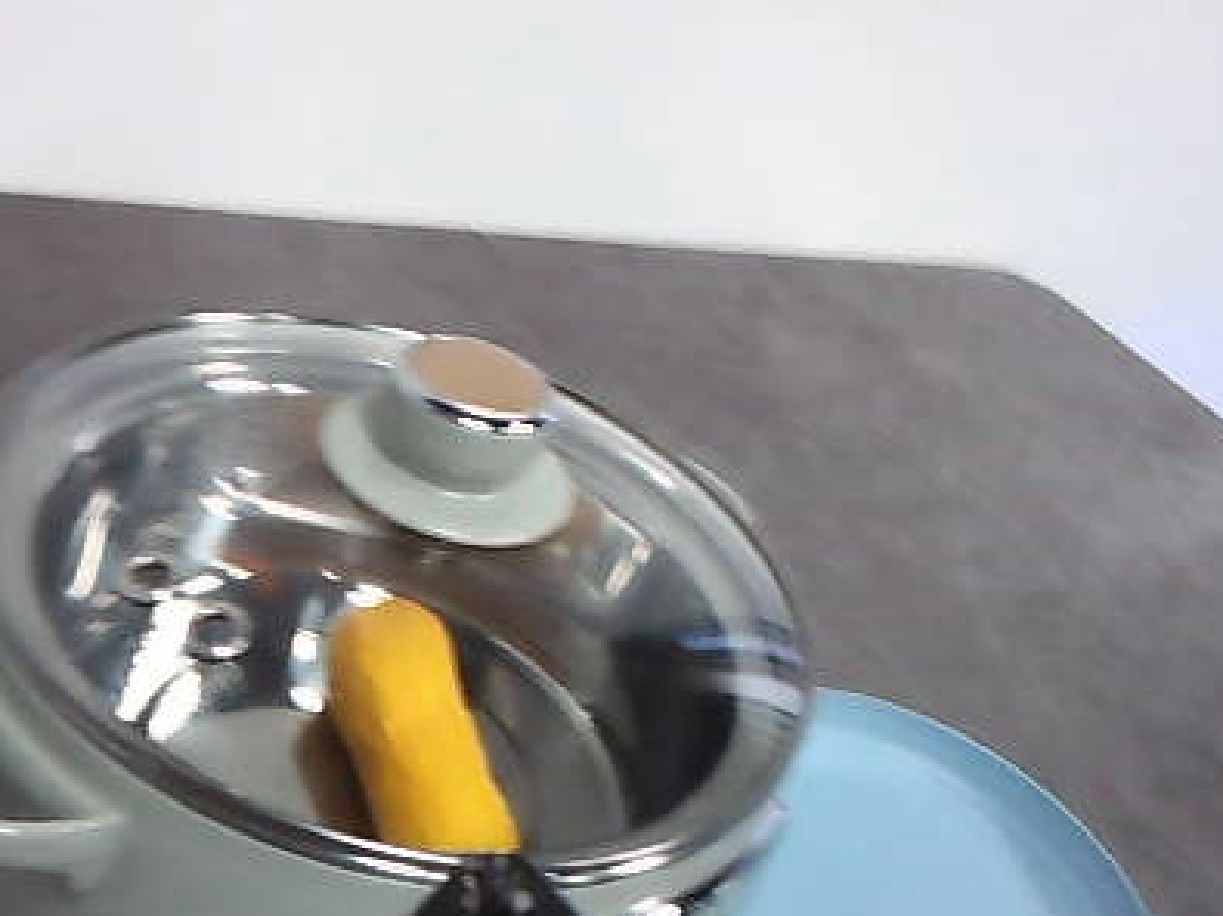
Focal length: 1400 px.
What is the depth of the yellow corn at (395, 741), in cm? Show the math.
True span ≈ 4.2 cm
Edges: (347, 758), (476, 715)
Span in the image = √((476 − 347)² + (758 − 715)²) = 136 px
Depth = focal length × true span / span in the image = 1400 × 4.2 / 136 = 43.2 cm
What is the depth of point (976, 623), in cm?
72.9
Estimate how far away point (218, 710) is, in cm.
48.3
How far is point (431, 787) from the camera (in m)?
0.409
